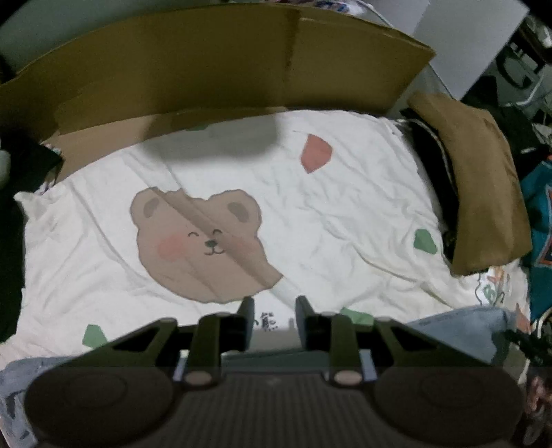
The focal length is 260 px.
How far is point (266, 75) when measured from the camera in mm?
391

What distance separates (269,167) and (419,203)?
268 mm

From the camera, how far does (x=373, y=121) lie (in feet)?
1.418

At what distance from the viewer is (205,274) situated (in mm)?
327

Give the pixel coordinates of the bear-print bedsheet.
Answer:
[345, 206]

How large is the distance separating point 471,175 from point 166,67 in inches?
20.98

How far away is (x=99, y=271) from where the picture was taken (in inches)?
11.98

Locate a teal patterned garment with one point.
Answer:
(541,241)

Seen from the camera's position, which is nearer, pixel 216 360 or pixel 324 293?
pixel 216 360

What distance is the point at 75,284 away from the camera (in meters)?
0.287

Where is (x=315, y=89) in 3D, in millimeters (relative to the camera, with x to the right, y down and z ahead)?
(75, -290, 421)

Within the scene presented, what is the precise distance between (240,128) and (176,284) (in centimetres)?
27.0

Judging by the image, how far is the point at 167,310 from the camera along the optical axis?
306 mm

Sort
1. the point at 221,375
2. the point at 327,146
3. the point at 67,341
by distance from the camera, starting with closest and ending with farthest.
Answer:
1. the point at 221,375
2. the point at 67,341
3. the point at 327,146

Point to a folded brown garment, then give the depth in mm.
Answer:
[483, 179], 323 mm

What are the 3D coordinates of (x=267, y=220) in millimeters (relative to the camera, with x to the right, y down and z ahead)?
(-11, -30, 357)

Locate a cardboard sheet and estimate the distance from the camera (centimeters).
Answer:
[207,69], 35.4 centimeters

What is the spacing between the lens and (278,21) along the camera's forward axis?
0.922ft

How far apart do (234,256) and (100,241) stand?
0.676 feet

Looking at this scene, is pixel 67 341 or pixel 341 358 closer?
pixel 341 358

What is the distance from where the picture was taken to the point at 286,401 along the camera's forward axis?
51 millimetres
